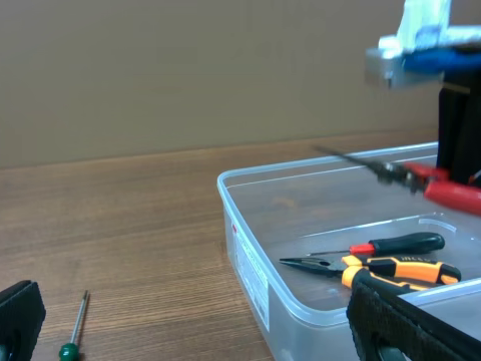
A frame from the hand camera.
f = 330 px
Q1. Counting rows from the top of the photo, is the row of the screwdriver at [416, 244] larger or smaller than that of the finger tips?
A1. The row number is smaller for the screwdriver at [416, 244].

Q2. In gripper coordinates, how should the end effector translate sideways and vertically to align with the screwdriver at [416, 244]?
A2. Move the gripper 23.0 cm to the right and 13.7 cm down.

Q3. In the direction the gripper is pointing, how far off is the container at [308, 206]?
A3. Close to 24.9 cm.

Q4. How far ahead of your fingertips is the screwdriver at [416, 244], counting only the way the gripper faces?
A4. That'd be 20.6 cm.

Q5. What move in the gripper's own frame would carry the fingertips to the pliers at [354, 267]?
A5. Using the gripper's own axes, the move from the fingertips to the pliers at [354, 267] is 15.1 cm to the right, 14.0 cm down and 17.4 cm forward.

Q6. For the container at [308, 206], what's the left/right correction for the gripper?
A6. 12.5 cm to the right, roughly.

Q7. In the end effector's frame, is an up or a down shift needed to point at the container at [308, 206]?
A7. In the tool frame, pointing straight at the container at [308, 206] requires the gripper to move down.

